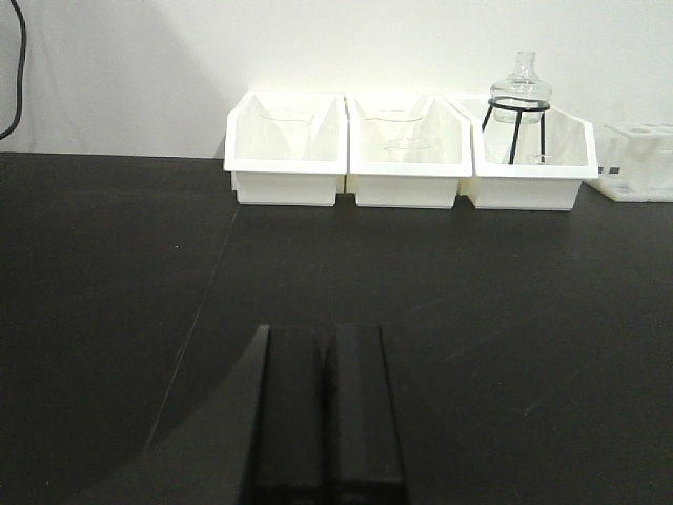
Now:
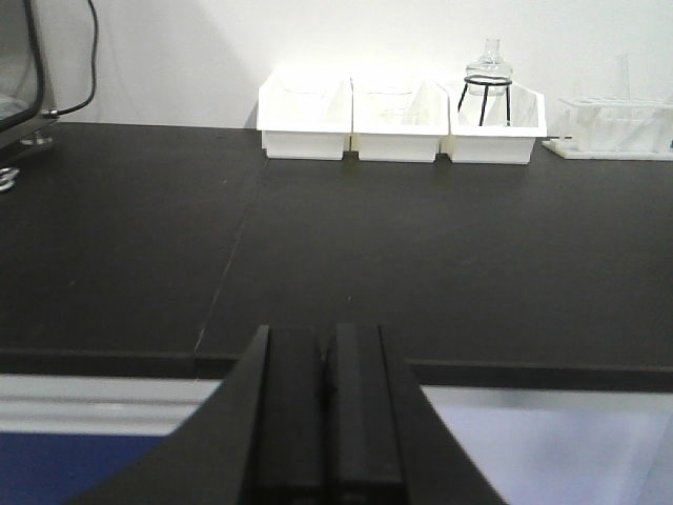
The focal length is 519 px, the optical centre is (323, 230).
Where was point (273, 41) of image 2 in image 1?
[248, 52]
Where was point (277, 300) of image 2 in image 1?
out of view
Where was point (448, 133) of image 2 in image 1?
[472, 174]
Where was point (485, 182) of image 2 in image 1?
[524, 242]
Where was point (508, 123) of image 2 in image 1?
[543, 158]
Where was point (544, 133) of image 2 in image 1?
[594, 173]
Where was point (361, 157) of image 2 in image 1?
[359, 202]
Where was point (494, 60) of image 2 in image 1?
[528, 78]
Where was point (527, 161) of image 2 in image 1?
[570, 207]
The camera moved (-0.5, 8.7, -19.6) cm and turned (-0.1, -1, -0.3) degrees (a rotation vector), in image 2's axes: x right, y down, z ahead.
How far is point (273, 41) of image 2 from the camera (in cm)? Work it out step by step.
Match in image 1: (248, 52)
Lens distortion: small
With the camera's turn undone = (248, 52) rotated by (0.1, 1, 0.3) degrees = (258, 51)
Parallax in x = 258 - 273 = -15 px
Pixels from centre = 258 - 323 = -65 px
Depth = (focal length * move right - pixels from centre * move ahead) / parallax = (519 * (-0.5) - (-65) * (-19.6)) / (-15) = (-259.5 - 1274) / (-15) = -1533.5 / (-15) = 102.2 cm
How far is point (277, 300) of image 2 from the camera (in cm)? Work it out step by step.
Match in image 1: out of view, so can't triangulate
Estimated depth ≈ 47.4 cm
